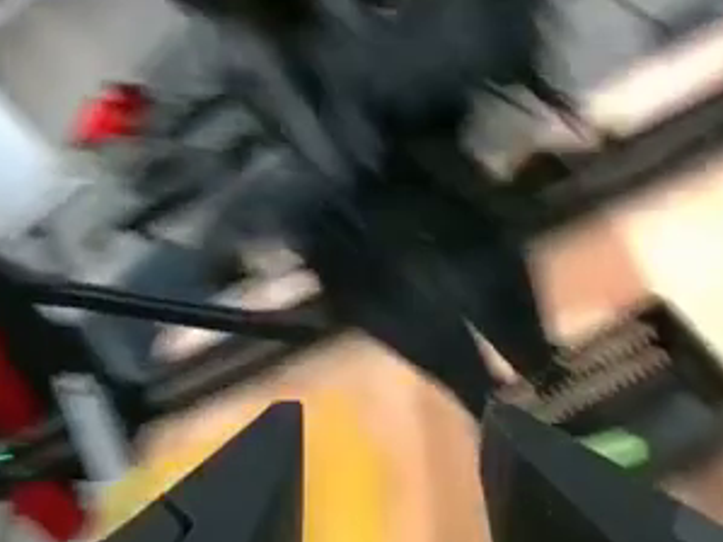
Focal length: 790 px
What's the range from the camera to the point at [441, 366]? In centimetres, please.
Roughly 26.9 cm.

Where along the depth axis is the point at [66, 88], counting from the camera? In centimetres, please.
Depth: 452.2 cm.

hey which is further back, the point at [654, 511] or the point at [259, 327]
The point at [259, 327], it's more distant.

